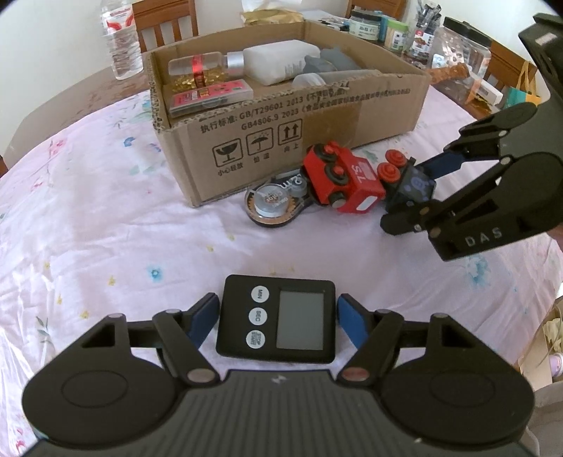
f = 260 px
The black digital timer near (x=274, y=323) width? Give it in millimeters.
64
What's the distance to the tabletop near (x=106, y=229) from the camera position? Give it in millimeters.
185
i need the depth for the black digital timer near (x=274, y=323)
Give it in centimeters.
13.6
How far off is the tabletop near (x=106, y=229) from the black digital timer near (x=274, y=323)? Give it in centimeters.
16.0
